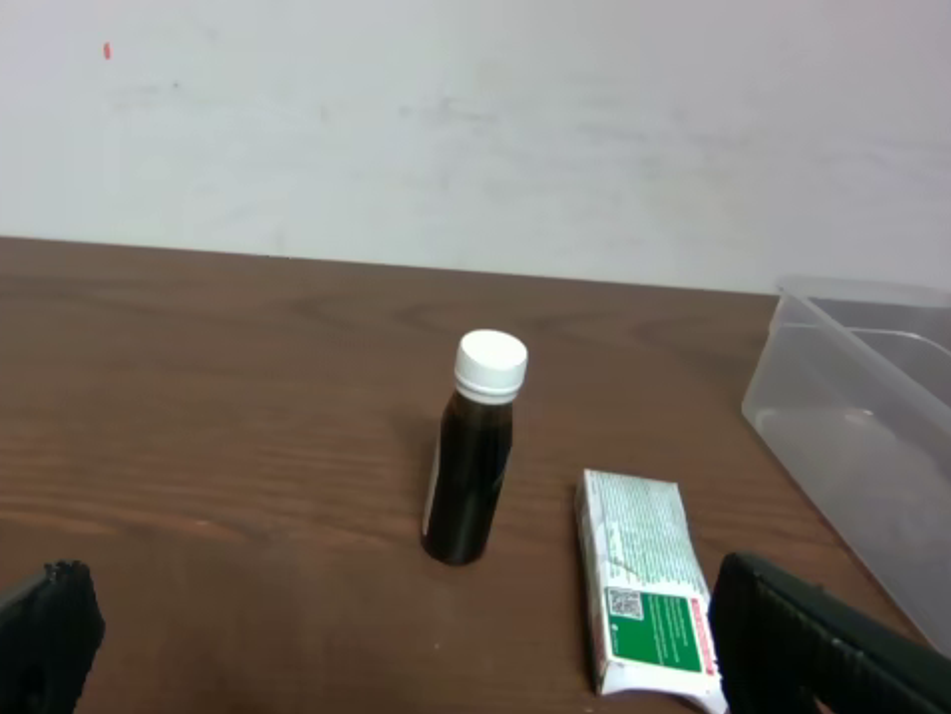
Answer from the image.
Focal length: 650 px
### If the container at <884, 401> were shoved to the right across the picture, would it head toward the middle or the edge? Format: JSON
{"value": "the edge"}

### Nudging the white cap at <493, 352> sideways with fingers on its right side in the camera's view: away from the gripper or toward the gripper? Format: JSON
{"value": "toward the gripper"}

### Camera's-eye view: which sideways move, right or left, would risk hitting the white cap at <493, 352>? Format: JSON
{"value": "right"}

